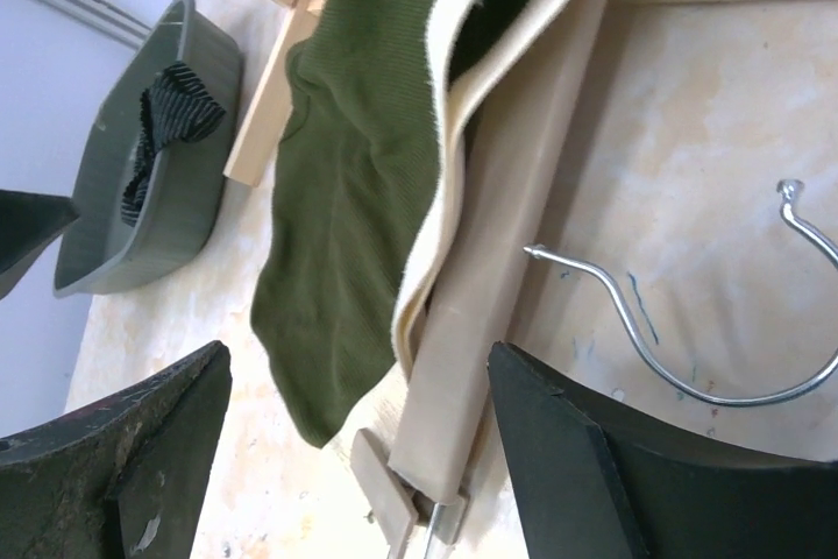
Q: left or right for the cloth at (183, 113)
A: left
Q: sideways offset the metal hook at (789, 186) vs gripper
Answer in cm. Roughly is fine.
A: 11 to the right
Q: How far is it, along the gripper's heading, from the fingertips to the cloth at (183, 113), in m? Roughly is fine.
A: 0.25
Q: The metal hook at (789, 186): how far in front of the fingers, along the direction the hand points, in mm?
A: 24
